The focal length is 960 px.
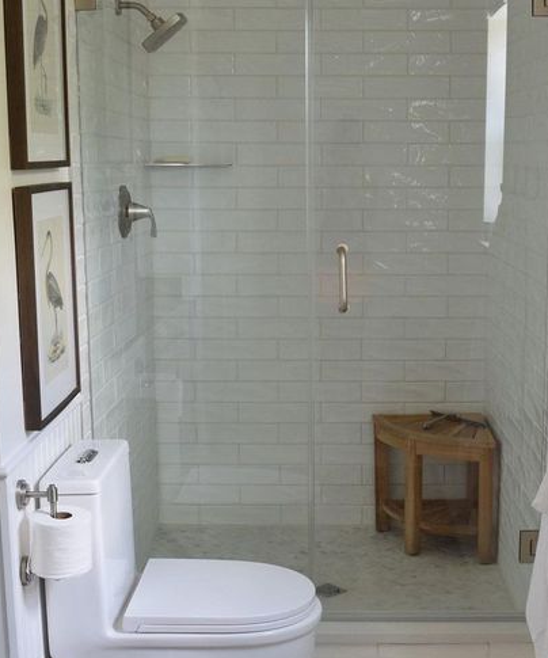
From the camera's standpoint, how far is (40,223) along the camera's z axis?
7.56ft

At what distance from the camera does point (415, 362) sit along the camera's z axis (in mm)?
3011

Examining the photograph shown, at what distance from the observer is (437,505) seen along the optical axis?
3044 mm

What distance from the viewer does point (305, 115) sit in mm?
2875

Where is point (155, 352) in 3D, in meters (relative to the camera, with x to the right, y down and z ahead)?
(-0.37, 0.07, 3.05)

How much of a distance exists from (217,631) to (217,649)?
0.04 m

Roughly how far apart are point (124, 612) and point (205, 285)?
102 centimetres

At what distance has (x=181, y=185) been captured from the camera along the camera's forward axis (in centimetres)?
294

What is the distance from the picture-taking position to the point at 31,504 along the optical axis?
2.30m

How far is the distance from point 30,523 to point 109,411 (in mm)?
713

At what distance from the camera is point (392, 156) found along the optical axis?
2.86m

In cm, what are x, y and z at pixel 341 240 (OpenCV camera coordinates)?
(21, -27, 292)

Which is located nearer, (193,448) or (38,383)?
(38,383)

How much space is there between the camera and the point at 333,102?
9.36 ft

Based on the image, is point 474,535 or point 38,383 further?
point 474,535

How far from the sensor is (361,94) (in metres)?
2.84

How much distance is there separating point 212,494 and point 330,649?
1.95 ft

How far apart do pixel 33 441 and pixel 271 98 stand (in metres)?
1.25

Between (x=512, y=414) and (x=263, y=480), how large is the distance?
809mm

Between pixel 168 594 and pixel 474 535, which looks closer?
pixel 168 594

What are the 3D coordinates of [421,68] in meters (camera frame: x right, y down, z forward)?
(0.44, -0.78, 2.82)
